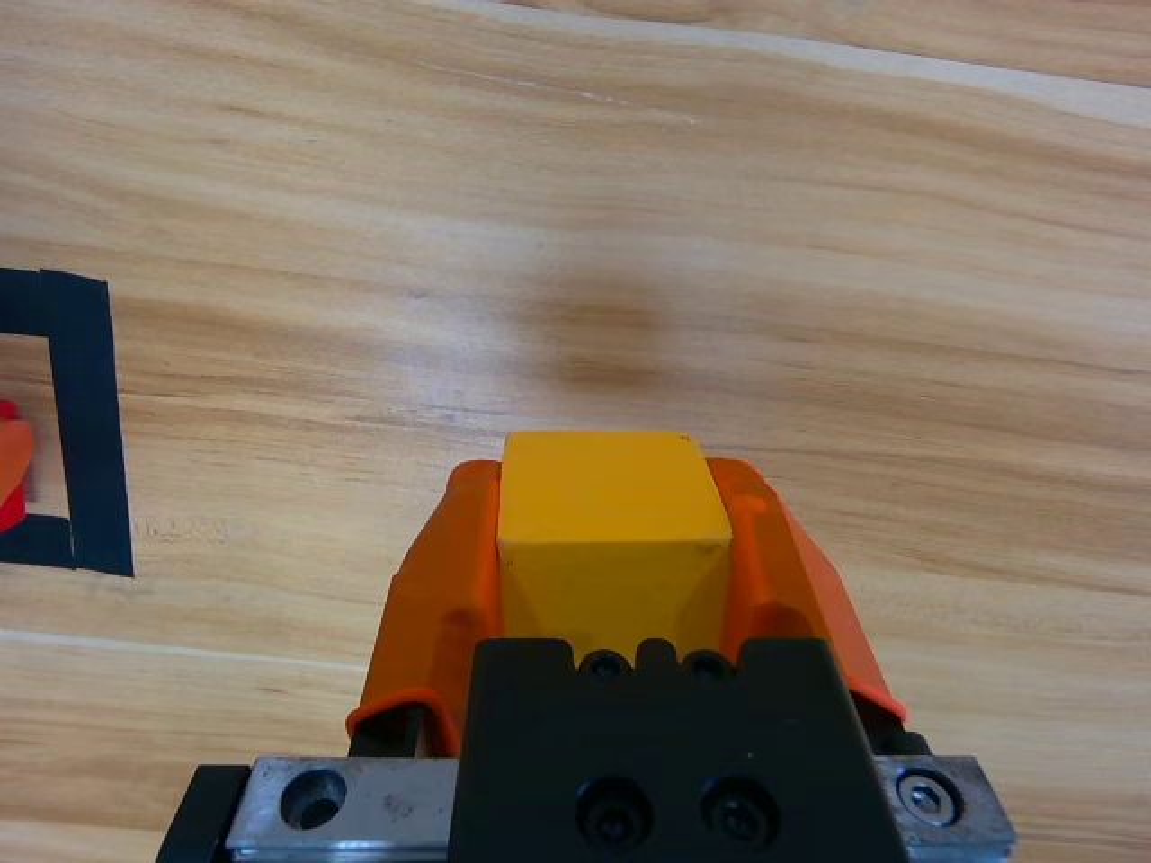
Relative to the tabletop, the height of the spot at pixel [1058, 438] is 0mm.
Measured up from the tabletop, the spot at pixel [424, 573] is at 119mm.
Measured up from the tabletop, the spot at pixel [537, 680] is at 151mm.
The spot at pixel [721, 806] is 163mm above the tabletop.
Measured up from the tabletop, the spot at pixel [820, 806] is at 166mm.
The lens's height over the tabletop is 215mm.
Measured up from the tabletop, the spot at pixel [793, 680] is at 151mm.
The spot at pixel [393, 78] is 0mm above the tabletop.
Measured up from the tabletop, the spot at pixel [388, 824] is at 159mm.
